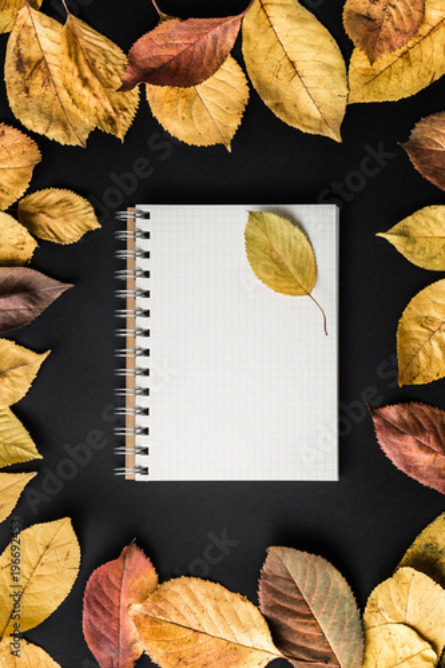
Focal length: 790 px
**need width of the notebook spine coil @ <131, 345>
[cm]**
Approx. 1.6 cm.

**need width of the spiral notebook @ <223, 352>
[cm]**
Approx. 11.9 cm.

**So how long's the yellow leaf @ <40, 80>? [cm]**
Approx. 7.3 cm.

